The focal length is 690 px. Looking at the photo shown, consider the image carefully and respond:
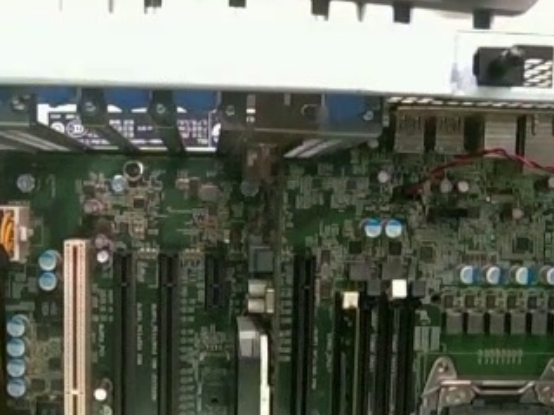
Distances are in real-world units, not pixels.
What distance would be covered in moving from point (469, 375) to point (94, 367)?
17.6 centimetres

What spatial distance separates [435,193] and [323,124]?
0.432ft

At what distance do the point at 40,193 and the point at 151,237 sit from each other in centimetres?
5.3

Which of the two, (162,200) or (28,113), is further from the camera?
(162,200)

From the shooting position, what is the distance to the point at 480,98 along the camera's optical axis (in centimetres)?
17.1

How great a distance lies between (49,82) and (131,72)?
1.9cm

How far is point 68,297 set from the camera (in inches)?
11.50

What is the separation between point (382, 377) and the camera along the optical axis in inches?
12.48

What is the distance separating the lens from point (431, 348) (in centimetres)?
32.2

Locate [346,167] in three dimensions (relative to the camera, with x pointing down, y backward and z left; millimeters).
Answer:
(-18, -318, -31)

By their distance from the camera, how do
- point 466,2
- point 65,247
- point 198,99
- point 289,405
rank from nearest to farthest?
point 198,99, point 65,247, point 289,405, point 466,2

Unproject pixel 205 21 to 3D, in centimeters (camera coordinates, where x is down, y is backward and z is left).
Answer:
(-4.3, -16.1, 1.7)

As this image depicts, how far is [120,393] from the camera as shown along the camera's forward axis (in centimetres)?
30.3

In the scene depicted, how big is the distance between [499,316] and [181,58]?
0.218 metres

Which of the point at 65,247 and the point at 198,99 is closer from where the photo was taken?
the point at 198,99

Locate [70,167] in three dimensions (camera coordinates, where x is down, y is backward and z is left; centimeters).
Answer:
(-1.8, -30.5, 9.3)

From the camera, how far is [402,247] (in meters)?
0.320

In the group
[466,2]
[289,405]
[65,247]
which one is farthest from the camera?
[466,2]

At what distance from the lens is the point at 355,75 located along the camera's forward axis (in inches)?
6.53

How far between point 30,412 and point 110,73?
0.202m

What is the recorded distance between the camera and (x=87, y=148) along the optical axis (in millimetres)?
284

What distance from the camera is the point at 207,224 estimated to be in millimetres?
312

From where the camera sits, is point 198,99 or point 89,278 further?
point 89,278
